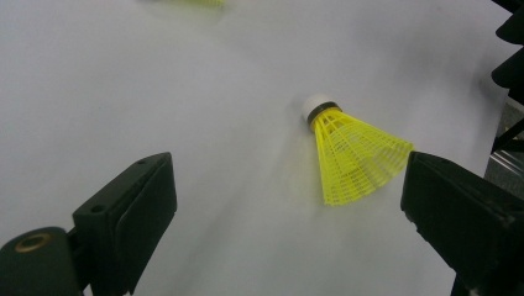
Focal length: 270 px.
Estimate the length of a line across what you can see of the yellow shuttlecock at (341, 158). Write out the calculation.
Actual span ≈ 5.0 cm
Opposite edges: (323, 190), (361, 123)
Span in the image = √((361 - 323)² + (190 - 123)²) = 77 px
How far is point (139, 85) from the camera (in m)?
0.199
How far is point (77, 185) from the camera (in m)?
0.162
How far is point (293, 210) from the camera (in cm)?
18.5
